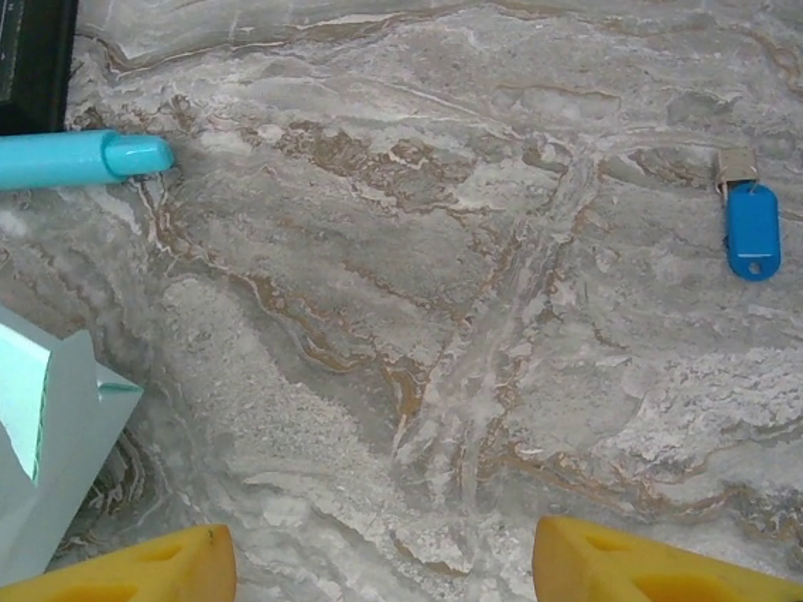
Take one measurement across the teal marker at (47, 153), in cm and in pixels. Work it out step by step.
Actual size ~ 3.2 cm
Edge pixels: (46, 133), (49, 186)
Size in the image = sqrt((49 - 46)**2 + (186 - 133)**2) = 53 px
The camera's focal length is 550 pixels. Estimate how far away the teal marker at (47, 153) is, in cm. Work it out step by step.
Distance from the camera = focal length * actual size / size in the image = 550 * 3.2 / 53 = 33.2 cm
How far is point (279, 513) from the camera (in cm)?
27.8
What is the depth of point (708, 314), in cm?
26.1
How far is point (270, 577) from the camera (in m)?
0.27
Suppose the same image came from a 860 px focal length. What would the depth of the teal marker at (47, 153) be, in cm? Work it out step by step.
Distance from the camera = focal length * actual size / size in the image = 860 * 3.2 / 53 = 51.9 cm
